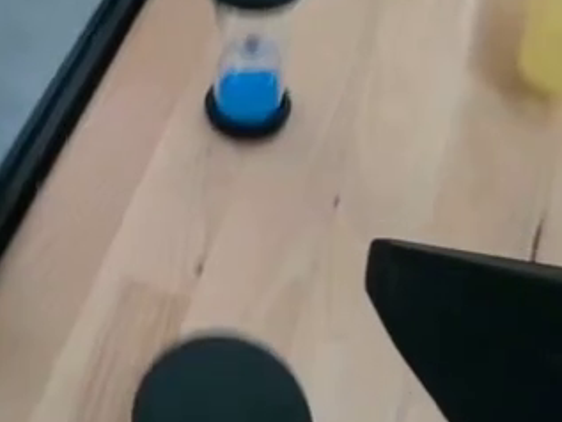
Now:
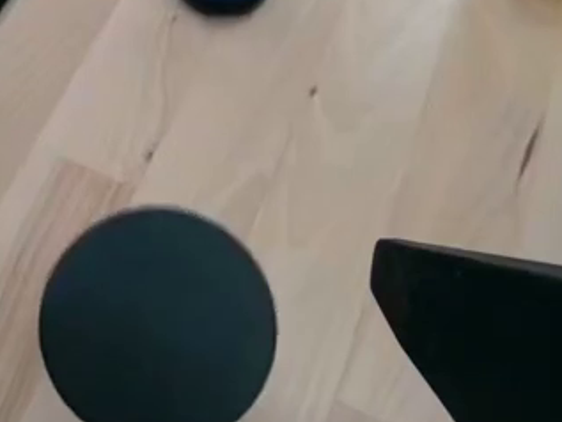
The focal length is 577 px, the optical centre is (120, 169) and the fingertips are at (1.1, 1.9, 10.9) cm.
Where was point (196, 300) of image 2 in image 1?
[247, 409]
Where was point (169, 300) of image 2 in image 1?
[226, 411]
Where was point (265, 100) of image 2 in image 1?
[295, 212]
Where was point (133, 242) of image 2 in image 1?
[195, 367]
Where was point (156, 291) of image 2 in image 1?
[216, 405]
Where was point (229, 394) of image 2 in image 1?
out of view
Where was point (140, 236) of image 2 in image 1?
[200, 362]
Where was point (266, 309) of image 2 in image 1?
[302, 411]
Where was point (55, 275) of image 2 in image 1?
[137, 400]
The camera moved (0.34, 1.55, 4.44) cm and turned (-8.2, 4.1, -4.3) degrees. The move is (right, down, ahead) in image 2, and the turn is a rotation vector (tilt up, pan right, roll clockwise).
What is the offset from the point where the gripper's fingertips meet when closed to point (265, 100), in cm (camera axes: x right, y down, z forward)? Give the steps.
Match in image 1: (295, 212)
Lens distortion: small
With the camera's turn undone = (295, 212) rotated by (8.2, -4.1, 4.3) degrees = (250, 141)
Parallax in y = 141 - 100 = 41 px
Pixels from centre = 141 - 169 = -28 px
Depth = (focal length · move down - pixels from centre · move ahead) / parallax = (577 · 1.55 - (-28) · 4.44) / 41 = (894.35 - (-124.32)) / 41 = 1018.67 / 41 = 24.8 cm
Right of the camera = (x - centre x) · depth / focal length = (265 - 120) · 24.8 / 577 = 6.2 cm
Down from the camera = (y - centre y) · depth / focal length = (100 - 169) · 24.8 / 577 = -3.0 cm
Offset = (right, down, depth) - fingertips = (6.2, -3.0, 24.8) - (1.1, 1.9, 10.9) = (5.1, -4.9, 13.9) cm
If I closed now, would that point be between the fingertips? no
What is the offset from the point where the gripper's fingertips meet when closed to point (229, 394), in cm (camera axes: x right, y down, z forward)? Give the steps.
Match in image 1: out of view, so can't triangulate
Estimated depth ≈ 10.6 cm
Right of the camera = (x - centre x) · depth / focal length = (229 - 120) · 10.6 / 577 = 2.0 cm
Down from the camera = (y - centre y) · depth / focal length = (394 - 169) · 10.6 / 577 = 4.1 cm
Offset = (right, down, depth) - fingertips = (2.0, 4.1, 10.6) - (1.1, 1.9, 10.9) = (0.9, 2.2, -0.3) cm
If I closed now, would that point be between the fingertips? no
